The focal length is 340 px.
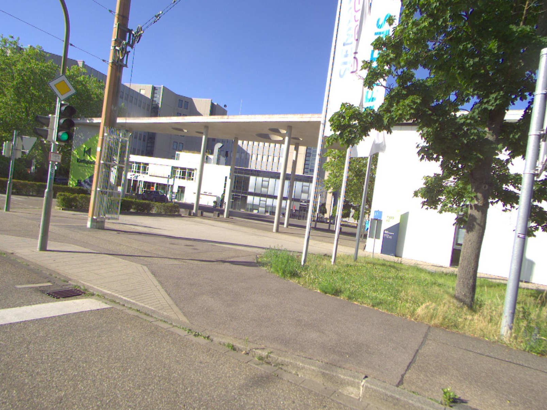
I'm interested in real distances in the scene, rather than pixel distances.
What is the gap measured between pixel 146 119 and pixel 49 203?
38.2ft

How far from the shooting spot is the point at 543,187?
883 cm

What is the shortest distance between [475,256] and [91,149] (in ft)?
135

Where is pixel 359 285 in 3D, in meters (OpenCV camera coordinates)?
(2.19, 1.98, 8.51)

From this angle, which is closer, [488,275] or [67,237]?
[67,237]

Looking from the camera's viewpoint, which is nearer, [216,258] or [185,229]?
[216,258]

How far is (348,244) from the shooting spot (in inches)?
907

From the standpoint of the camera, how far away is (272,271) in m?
7.85

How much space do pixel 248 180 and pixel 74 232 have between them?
6272cm

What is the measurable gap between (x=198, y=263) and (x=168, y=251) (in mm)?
1465

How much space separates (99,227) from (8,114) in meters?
33.1

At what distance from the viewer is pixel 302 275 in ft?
26.7

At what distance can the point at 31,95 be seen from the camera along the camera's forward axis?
3919 centimetres

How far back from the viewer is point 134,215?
76.8ft

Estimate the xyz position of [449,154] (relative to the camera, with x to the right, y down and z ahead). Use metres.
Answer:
(4.15, -1.15, 7.90)

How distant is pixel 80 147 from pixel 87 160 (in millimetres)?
1902

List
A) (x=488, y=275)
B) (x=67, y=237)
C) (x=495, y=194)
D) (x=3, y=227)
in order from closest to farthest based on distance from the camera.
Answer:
1. (x=495, y=194)
2. (x=67, y=237)
3. (x=3, y=227)
4. (x=488, y=275)

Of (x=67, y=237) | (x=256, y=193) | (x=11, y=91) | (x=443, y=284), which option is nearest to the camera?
(x=67, y=237)

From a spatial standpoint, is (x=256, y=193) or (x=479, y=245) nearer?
(x=479, y=245)

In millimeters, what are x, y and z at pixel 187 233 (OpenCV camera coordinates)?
(-3961, 1283, 15530)

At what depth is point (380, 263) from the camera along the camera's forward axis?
1493 centimetres

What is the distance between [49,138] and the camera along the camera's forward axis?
45.5 m

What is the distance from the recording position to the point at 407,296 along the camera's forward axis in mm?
8272
